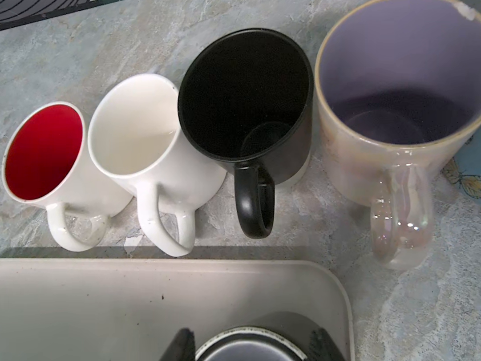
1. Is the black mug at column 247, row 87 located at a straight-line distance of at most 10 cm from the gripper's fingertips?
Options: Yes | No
No
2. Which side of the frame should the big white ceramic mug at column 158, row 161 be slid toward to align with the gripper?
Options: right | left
right
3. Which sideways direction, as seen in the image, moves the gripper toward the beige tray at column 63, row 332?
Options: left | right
left
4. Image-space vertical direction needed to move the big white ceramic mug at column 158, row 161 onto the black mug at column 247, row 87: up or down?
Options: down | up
up
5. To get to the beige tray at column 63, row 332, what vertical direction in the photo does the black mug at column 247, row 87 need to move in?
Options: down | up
down
